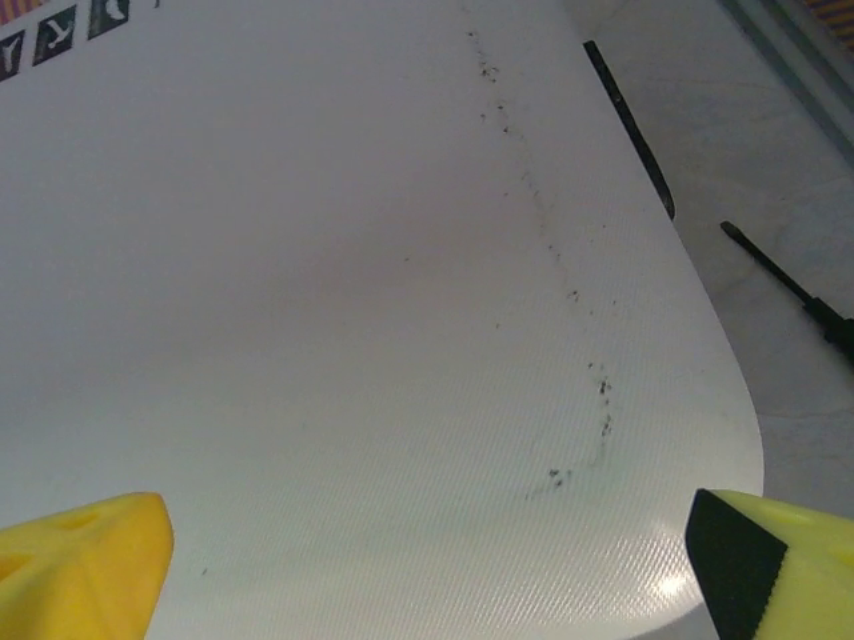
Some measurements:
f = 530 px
A robot must reject the incorrect claim about distance to the camera. Which does it reject: the screwdriver at [826, 316] is nearer or the white shell at [347, 308] is nearer? -> the screwdriver is nearer
If the aim is to nudge the screwdriver at [826, 316] so it ends up nearer the white shell at [347, 308], should the gripper contact the screwdriver at [826, 316] on its left or right side from the camera's perspective? -> right
To tow the screwdriver at [826, 316] toward the nearer side edge of the picture, do you pull it left? -> no
